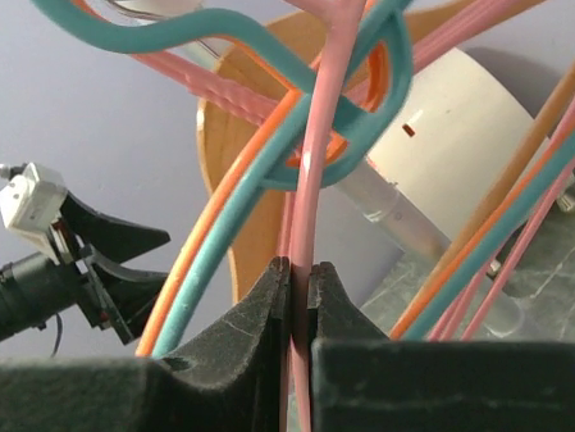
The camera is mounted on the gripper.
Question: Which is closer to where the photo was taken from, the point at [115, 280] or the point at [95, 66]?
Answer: The point at [115, 280]

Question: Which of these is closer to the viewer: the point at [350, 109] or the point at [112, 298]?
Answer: The point at [350, 109]

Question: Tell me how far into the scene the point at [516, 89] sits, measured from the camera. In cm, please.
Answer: 64.5 centimetres

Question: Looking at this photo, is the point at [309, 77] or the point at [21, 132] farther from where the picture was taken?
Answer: The point at [21, 132]

